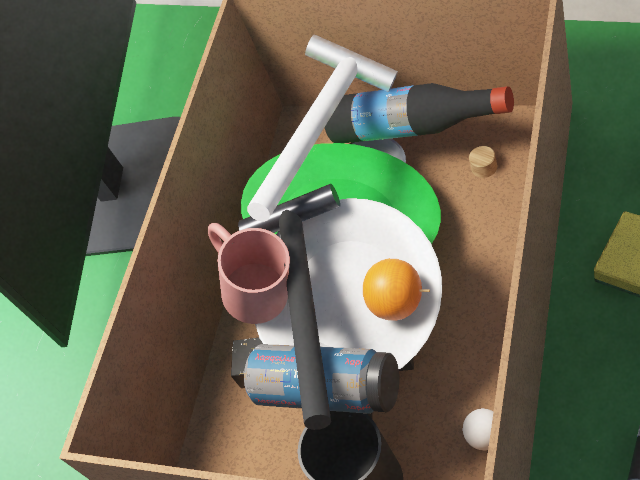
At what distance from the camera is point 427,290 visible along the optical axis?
0.99 metres

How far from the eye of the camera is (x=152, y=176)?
136.1cm

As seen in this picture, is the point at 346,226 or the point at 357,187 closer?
the point at 346,226

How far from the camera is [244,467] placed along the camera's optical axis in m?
1.10

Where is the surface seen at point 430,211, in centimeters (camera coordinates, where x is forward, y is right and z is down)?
(116.0, 13.0, -3.4)

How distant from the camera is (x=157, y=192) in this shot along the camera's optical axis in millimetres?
1058

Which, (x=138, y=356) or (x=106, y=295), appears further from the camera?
(x=106, y=295)

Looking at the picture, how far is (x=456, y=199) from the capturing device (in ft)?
3.98

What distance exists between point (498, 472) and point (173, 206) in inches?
18.53

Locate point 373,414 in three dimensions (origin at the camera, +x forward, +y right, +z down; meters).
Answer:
(1.090, 0.059, 0.194)

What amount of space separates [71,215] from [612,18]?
769mm

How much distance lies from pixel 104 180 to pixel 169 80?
0.22m

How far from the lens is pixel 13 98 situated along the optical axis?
110.7 centimetres

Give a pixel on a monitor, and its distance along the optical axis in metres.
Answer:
[68, 152], 1.216 metres

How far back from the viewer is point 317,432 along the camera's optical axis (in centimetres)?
100.4

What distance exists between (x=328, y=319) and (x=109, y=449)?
261 millimetres

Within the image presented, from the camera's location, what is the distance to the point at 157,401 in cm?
107.3

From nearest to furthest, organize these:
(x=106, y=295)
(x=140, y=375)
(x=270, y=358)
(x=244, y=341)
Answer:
(x=270, y=358) → (x=140, y=375) → (x=244, y=341) → (x=106, y=295)
